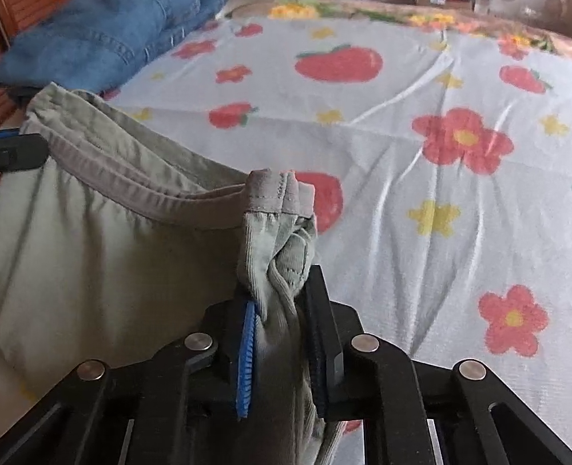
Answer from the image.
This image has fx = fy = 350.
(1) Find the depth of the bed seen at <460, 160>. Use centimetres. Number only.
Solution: 18.5
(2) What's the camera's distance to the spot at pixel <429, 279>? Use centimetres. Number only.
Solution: 14.4
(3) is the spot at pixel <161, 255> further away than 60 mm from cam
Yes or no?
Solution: yes
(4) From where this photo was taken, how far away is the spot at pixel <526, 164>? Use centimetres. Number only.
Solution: 17.5
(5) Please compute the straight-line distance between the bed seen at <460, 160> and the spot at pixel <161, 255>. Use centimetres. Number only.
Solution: 16.9
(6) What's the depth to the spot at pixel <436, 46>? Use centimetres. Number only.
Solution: 28.1
